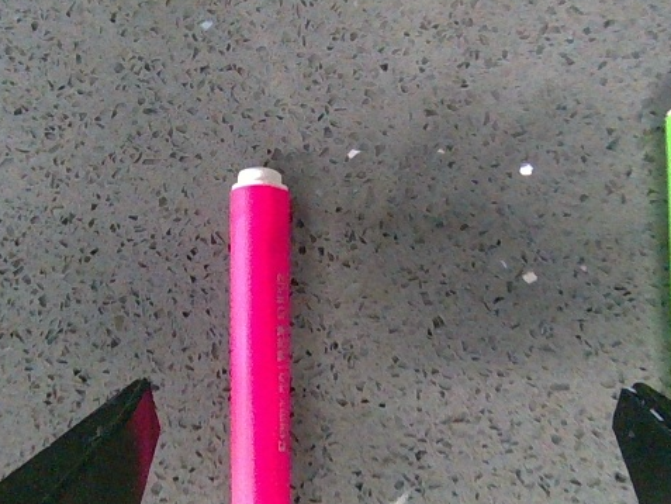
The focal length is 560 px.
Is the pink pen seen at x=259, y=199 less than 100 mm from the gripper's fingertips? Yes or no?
yes
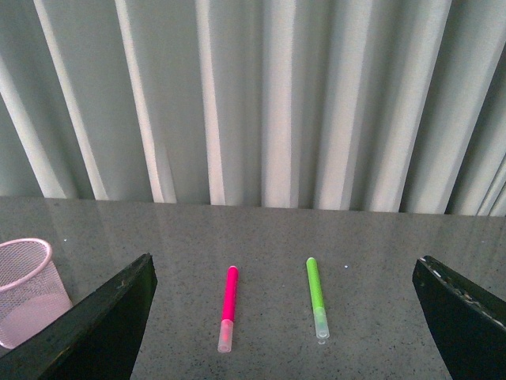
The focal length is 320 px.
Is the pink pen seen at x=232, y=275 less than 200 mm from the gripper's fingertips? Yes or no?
no
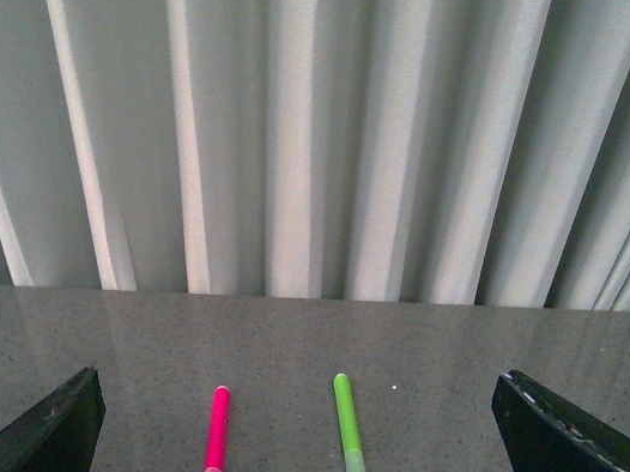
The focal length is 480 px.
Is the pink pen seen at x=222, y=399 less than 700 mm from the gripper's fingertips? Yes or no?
yes
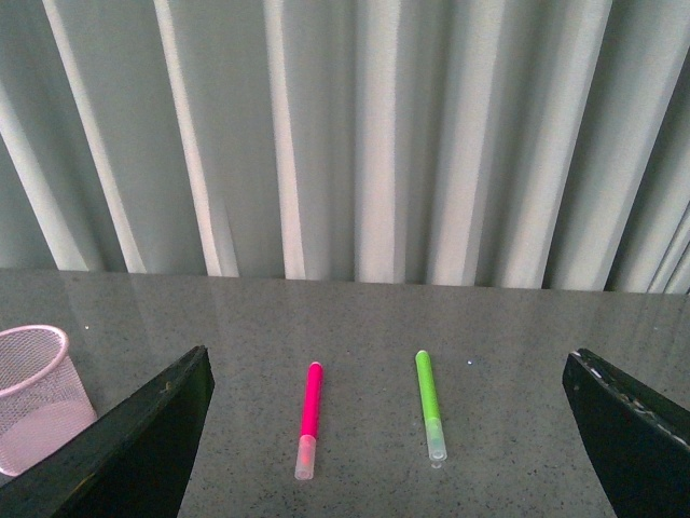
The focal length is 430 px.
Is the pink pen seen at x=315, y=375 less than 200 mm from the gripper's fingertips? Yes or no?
no
